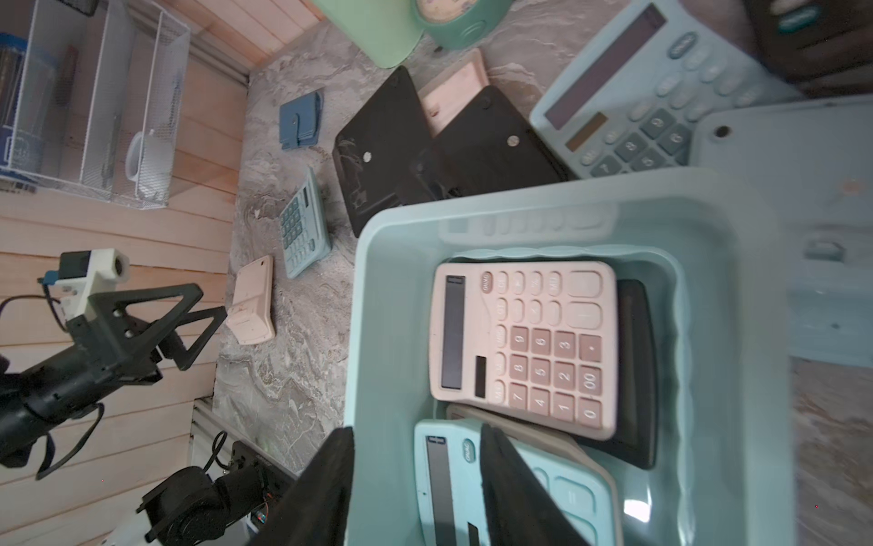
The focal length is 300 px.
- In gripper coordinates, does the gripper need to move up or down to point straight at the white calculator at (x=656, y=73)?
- Go up.
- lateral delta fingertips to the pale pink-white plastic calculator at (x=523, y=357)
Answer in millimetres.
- Close to 83 mm right.
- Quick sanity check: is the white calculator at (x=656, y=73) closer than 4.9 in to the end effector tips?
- no
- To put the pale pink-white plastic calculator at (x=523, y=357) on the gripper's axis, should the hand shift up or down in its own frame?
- Move down.
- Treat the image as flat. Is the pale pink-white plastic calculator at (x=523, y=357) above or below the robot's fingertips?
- In the image, the pale pink-white plastic calculator at (x=523, y=357) is above the robot's fingertips.
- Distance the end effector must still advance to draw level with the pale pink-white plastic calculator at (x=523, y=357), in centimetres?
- Around 13 cm forward.
